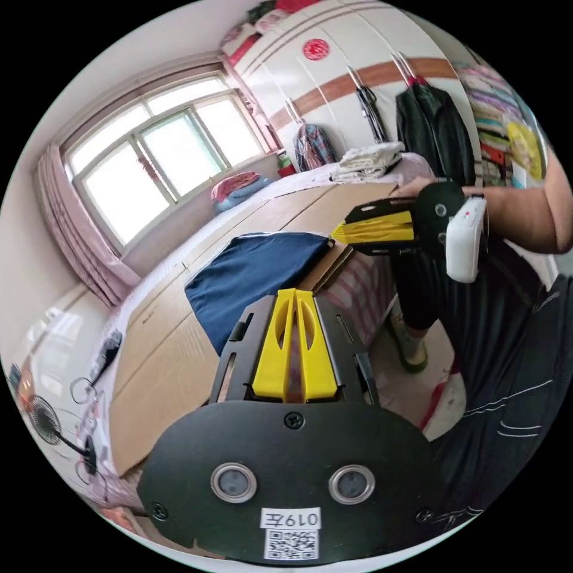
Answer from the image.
From the lens, point x=331, y=412 is about 4.8cm away.
Point x=216, y=293 lies at roughly 37.9cm from the camera.
In this image, the depth of point x=200, y=336 is roughly 32.6cm.
The z-distance from the camera to point x=182, y=391 is 23.7cm.
Seen from the camera, point x=214, y=212 lies further off than point x=335, y=287 by about 184.4cm.
